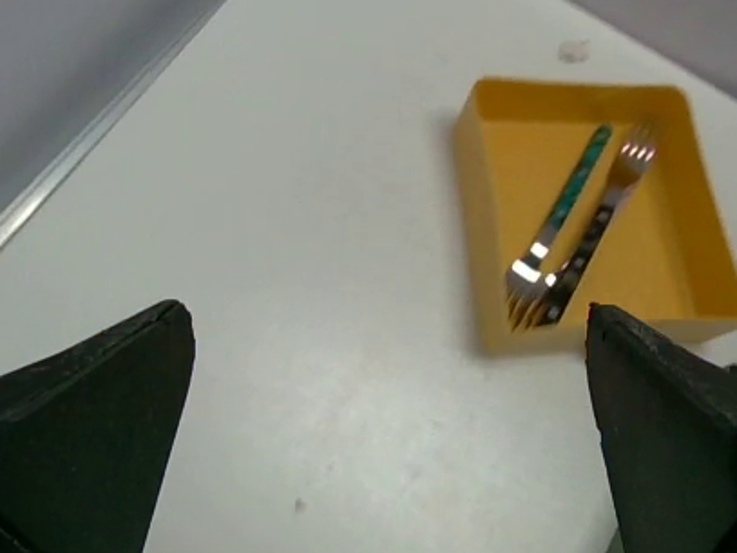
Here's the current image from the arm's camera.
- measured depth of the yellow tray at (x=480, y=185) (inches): 20
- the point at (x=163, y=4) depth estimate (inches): 22
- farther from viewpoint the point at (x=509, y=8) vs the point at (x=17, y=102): point at (x=509, y=8)
